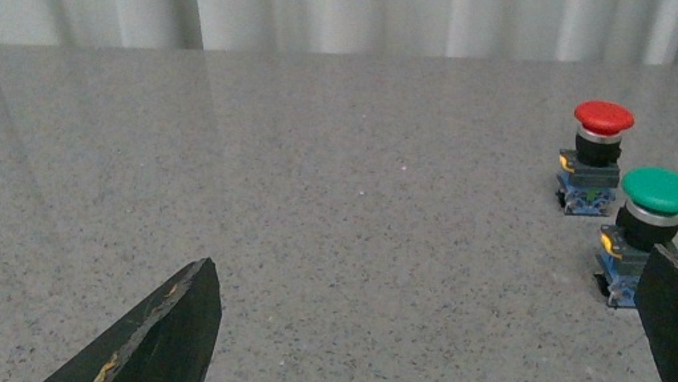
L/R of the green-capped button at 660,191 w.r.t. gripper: right
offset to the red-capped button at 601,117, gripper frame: 14.2 cm right; 8.4 cm down; 23.6 cm forward
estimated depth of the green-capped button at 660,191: 27.1 cm
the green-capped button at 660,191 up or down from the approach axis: down
